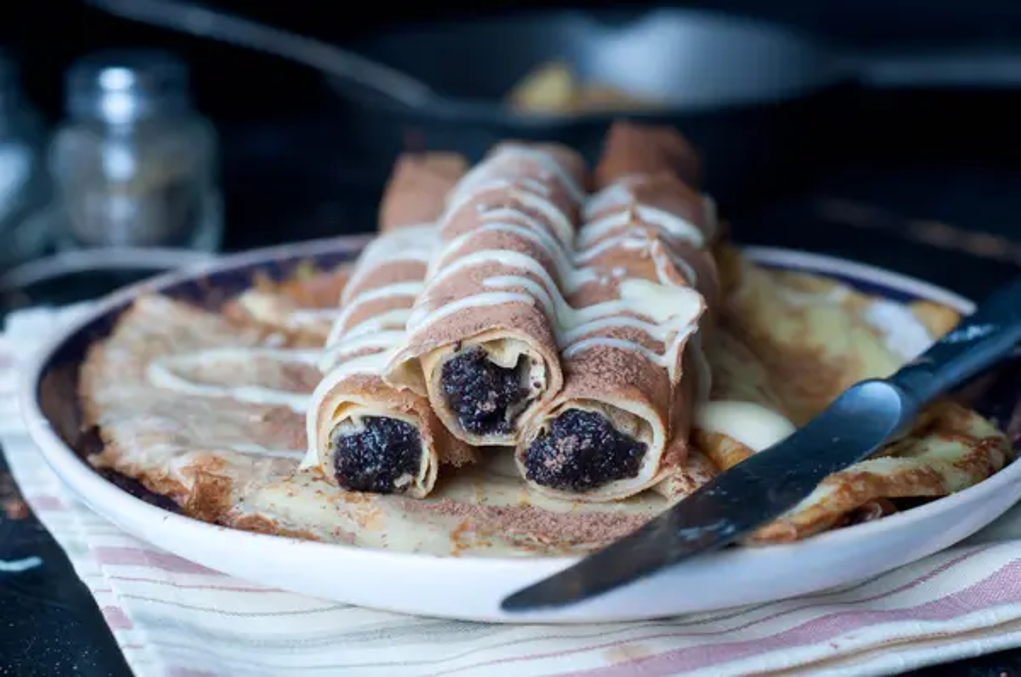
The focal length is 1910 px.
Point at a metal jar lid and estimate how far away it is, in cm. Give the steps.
Location: (126, 85)
Opposite edges: (67, 91), (188, 82)
Apparent size = √((188 − 67)² + (91 − 82)²) = 121 px
Physical size ≈ 4.3 cm
Distance from the camera = focal length × physical size ÷ apparent size = 1910 × 4.3 ÷ 121 = 67.9 cm
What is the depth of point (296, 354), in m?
0.527
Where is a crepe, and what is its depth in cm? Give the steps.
Location: (484, 495)
Opposite edges: (68, 434), (1001, 448)
Apparent size = √((1001 − 68)² + (448 − 434)²) = 933 px
Physical size ≈ 22.4 cm
Distance from the camera = focal length × physical size ÷ apparent size = 1910 × 22.4 ÷ 933 = 45.9 cm
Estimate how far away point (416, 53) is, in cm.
85.1
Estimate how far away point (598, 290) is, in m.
0.474
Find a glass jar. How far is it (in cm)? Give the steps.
Location: (135, 157)
Opposite edges: (109, 53), (157, 245)
Apparent size = √((157 − 109)² + (245 − 53)²) = 198 px
Physical size ≈ 7.2 cm
Distance from the camera = focal length × physical size ÷ apparent size = 1910 × 7.2 ÷ 198 = 69.5 cm
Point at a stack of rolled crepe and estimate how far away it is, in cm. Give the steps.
Location: (526, 324)
Opposite edges: (312, 446), (713, 215)
Apparent size = √((713 − 312)² + (446 − 215)²) = 463 px
Physical size ≈ 10.9 cm
Distance from the camera = focal length × physical size ÷ apparent size = 1910 × 10.9 ÷ 463 = 45.0 cm
